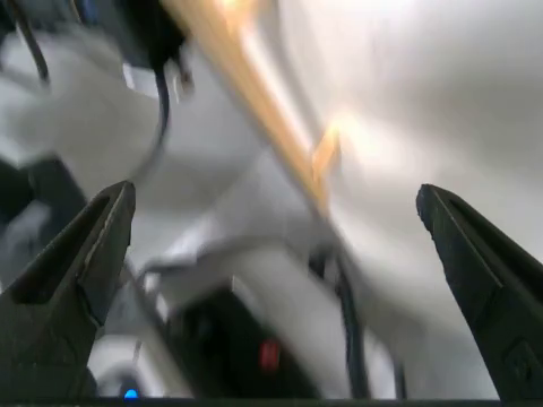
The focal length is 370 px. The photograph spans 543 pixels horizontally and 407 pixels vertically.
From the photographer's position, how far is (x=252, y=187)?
0.92 m

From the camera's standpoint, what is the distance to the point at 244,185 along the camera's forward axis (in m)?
0.92

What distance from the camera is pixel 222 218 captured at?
91.0cm

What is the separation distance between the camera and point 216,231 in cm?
90.9

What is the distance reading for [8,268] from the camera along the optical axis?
17.01 inches

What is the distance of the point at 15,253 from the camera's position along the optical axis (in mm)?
434
